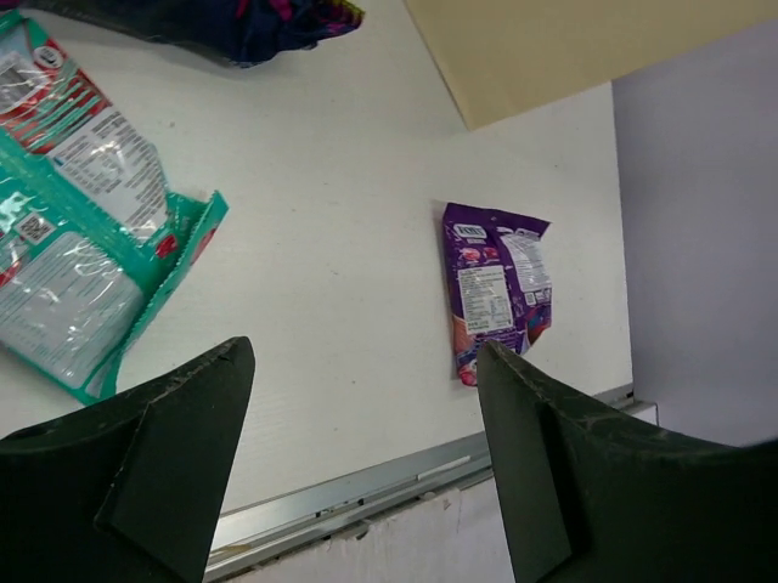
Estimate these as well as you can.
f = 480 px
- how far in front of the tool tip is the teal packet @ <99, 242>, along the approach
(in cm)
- Approximately 9.1cm
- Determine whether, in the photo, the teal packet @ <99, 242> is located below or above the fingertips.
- Above
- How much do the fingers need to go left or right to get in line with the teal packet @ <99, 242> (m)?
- Left 0.138m
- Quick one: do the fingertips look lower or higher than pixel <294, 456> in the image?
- Higher
